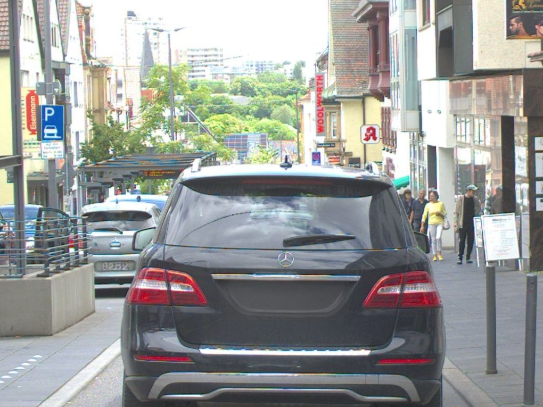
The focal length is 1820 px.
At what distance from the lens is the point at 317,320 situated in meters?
10.1

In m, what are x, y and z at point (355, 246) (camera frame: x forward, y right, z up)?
(10.11, 0.47, -0.23)

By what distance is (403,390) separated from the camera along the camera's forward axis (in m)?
9.98

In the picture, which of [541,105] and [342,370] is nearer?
[342,370]

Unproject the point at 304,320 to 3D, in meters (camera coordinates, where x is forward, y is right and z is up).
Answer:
(10.04, 0.18, -0.64)

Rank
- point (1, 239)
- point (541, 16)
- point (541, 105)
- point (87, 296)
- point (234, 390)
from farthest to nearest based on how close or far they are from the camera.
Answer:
point (541, 105) → point (541, 16) → point (1, 239) → point (87, 296) → point (234, 390)

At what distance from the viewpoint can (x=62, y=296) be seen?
65.2 feet

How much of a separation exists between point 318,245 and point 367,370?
739mm

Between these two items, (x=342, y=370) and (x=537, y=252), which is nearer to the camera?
(x=342, y=370)

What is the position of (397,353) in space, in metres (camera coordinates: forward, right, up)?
(10.15, 0.70, -0.83)

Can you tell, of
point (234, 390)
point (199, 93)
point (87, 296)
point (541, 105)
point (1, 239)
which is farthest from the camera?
point (199, 93)

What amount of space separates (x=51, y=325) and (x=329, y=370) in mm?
10243

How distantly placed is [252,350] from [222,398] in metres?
0.31

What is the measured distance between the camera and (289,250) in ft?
32.8

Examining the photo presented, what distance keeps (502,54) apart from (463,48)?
4242mm

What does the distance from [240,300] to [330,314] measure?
0.52 m

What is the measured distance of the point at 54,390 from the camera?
14.4 m

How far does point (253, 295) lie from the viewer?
32.9 feet

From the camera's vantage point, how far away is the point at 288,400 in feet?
32.8

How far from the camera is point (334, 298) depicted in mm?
10142

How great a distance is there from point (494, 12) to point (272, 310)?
76.3 ft

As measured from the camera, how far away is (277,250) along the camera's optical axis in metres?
10.1

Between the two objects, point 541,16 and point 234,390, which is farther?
point 541,16
